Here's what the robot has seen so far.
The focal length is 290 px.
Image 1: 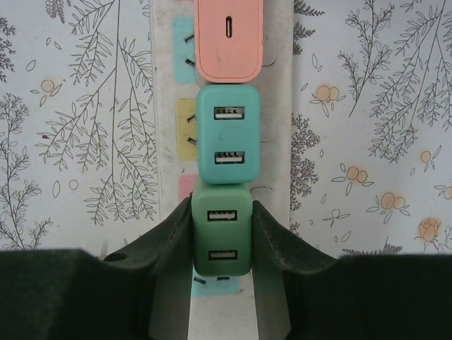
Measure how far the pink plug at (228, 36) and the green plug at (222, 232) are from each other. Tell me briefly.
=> Estimated: 3 inches.
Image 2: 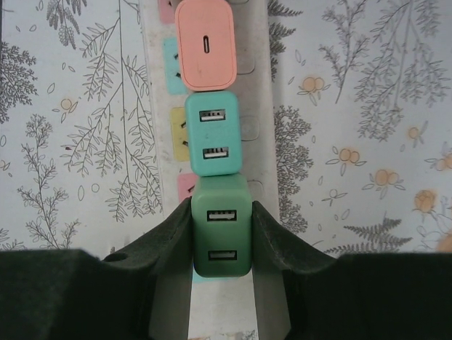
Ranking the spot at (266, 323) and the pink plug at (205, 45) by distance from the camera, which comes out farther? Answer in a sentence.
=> That would be the pink plug at (205, 45).
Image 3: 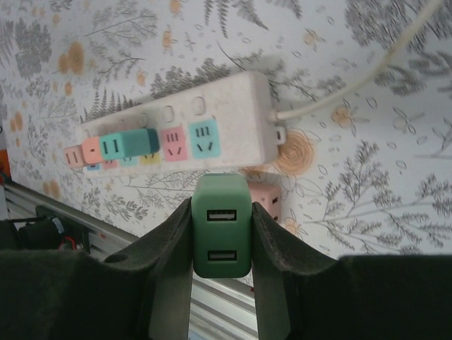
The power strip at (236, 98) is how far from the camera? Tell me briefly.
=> Approximately 9 inches.
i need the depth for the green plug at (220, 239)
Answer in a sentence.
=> Its depth is about 5 inches.
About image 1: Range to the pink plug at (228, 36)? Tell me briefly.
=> 4 inches, roughly.
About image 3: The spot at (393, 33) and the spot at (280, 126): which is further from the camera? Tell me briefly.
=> The spot at (280, 126), by depth.
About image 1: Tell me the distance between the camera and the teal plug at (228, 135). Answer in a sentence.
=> It's 5 inches away.
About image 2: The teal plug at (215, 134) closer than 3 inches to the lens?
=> Nope.
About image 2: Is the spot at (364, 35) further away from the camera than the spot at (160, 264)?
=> Yep.
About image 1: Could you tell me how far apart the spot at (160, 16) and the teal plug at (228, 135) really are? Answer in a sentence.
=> It comes to 3 inches.
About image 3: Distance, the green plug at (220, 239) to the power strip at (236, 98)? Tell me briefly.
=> Approximately 6 inches.
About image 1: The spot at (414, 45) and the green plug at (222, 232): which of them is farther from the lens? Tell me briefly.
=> The spot at (414, 45).
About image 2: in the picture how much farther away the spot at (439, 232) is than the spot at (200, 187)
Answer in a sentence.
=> The spot at (439, 232) is farther by 4 inches.
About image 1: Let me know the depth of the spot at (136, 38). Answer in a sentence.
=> The spot at (136, 38) sits about 7 inches away.
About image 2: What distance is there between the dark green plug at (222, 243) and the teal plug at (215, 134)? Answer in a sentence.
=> The distance is about 2 inches.
